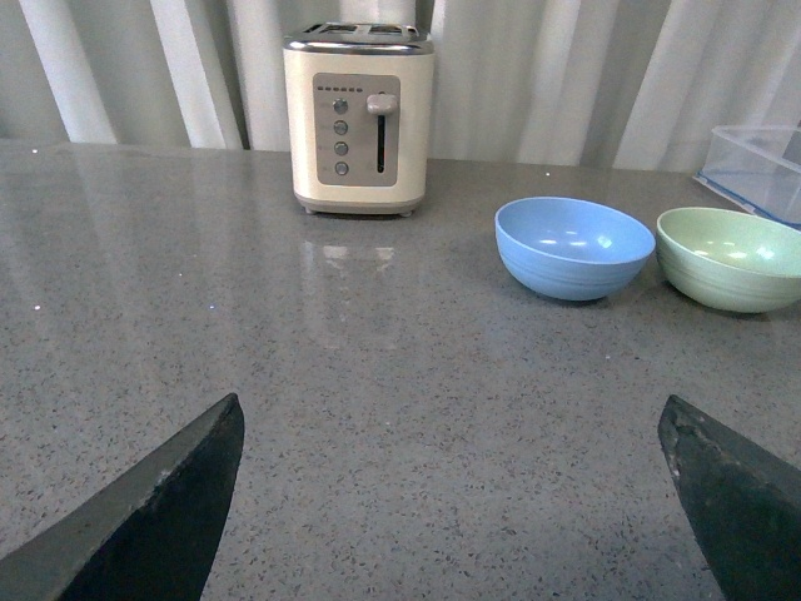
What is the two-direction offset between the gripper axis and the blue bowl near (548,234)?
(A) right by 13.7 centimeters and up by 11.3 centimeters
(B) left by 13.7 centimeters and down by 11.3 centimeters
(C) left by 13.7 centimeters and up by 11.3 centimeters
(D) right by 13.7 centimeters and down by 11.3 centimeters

(D)

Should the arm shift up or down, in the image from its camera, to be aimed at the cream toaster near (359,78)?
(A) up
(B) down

(A)

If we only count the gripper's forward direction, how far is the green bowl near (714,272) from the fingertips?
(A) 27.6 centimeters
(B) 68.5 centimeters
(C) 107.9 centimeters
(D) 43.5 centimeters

(A)

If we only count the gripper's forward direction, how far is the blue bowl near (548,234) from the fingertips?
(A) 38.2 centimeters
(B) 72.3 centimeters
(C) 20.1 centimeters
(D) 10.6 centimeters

(A)

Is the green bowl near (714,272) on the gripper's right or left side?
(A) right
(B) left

(A)

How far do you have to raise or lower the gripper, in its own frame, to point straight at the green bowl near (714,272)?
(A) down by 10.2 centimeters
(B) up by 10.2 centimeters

(A)

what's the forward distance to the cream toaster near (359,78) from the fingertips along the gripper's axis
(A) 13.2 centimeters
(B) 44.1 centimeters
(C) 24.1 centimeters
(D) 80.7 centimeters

(B)

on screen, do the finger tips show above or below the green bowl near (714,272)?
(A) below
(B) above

(A)

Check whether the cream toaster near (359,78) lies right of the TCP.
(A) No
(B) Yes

(A)

